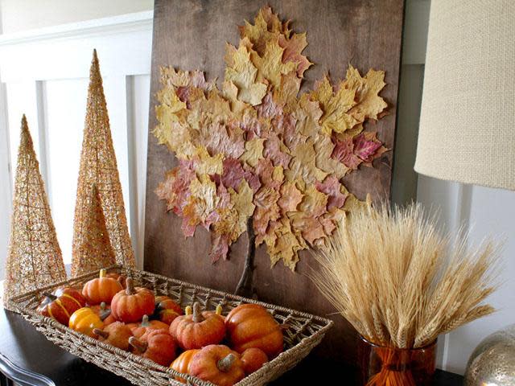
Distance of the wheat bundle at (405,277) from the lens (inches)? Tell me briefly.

The wheat bundle at (405,277) sits 37.7 inches from the camera.

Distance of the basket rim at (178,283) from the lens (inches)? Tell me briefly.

The basket rim at (178,283) sits 52.2 inches from the camera.

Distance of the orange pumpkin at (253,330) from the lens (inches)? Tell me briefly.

The orange pumpkin at (253,330) sits 43.4 inches from the camera.

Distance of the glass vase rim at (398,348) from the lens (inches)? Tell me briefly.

The glass vase rim at (398,348) sits 37.9 inches from the camera.

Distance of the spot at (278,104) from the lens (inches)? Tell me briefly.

The spot at (278,104) sits 48.1 inches from the camera.

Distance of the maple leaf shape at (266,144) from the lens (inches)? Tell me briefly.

The maple leaf shape at (266,144) sits 49.0 inches from the camera.

